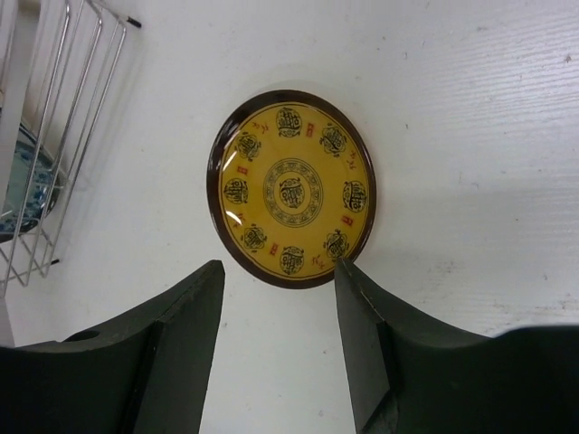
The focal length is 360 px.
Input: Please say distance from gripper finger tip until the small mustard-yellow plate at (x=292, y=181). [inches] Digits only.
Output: 5.5
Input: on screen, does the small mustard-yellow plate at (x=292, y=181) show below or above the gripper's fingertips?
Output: above
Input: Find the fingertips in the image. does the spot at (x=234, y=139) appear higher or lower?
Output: higher
